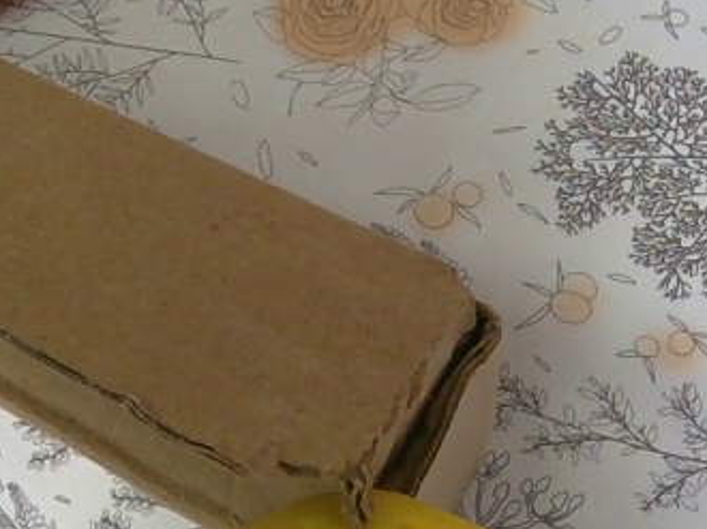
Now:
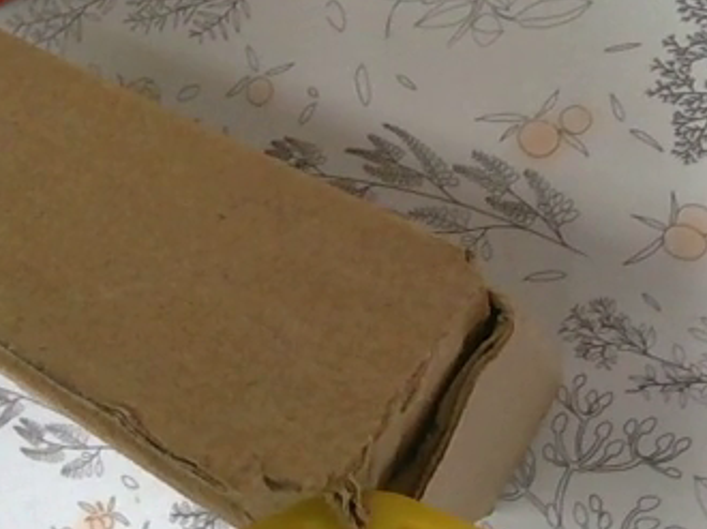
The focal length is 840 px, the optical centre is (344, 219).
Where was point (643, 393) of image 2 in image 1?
[538, 452]
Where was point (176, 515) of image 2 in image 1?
out of view
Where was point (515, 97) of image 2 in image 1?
[411, 173]
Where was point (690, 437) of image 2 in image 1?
[583, 494]
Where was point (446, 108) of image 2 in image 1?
[346, 182]
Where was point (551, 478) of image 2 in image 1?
out of view
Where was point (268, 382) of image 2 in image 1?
moved
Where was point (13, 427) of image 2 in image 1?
out of view
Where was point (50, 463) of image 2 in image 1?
out of view
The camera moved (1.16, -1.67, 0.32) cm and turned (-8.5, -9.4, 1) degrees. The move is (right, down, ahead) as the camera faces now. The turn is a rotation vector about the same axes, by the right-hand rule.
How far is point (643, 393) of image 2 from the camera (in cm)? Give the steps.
In image 1: (538, 452)
Lens distortion: small
Corrected for the turn = (538, 452) rotated by (8.5, 9.4, -1) degrees = (685, 326)
Parallax in y = 326 - 393 = -67 px
Pixels from centre = 326 - 219 = 107 px
Depth = (focal length * move down - pixels from centre * move ahead) / parallax = (840 * (-1.67) - 107 * 0.32) / (-67) = (-1402.8 - 34.24) / (-67) = -1437.04 / (-67) = 21.4 cm
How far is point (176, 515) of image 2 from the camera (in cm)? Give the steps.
In image 1: out of view, so can't triangulate
Estimated depth ≈ 26.0 cm
